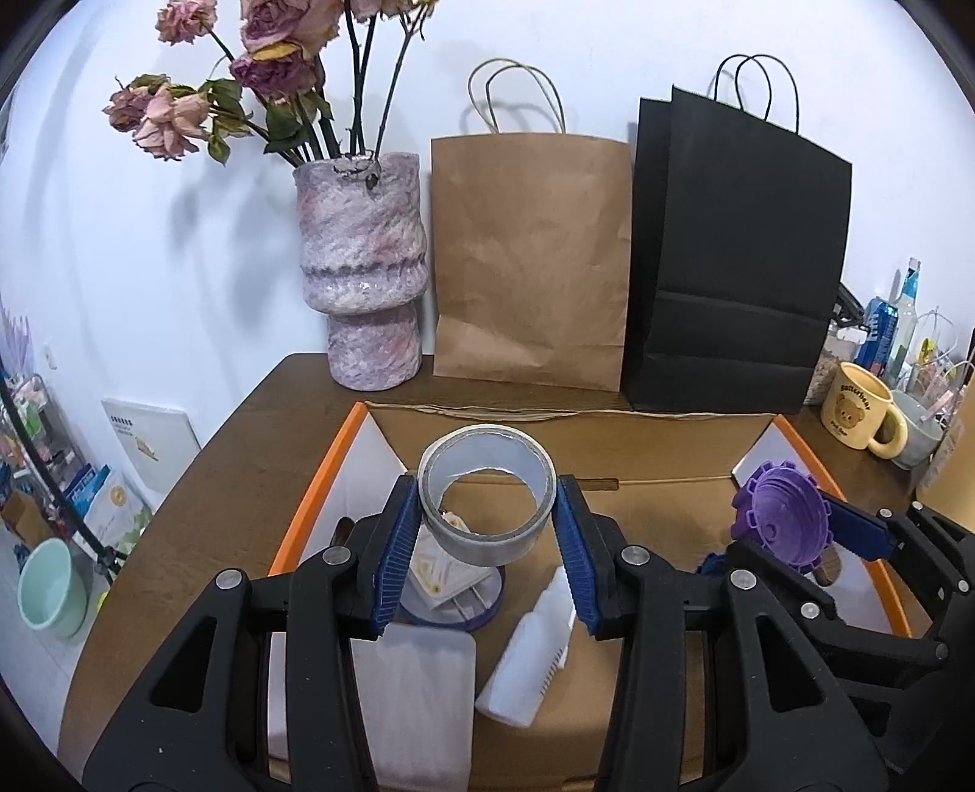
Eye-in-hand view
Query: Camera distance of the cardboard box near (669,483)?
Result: 27.2 cm
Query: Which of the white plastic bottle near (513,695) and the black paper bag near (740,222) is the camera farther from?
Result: The black paper bag
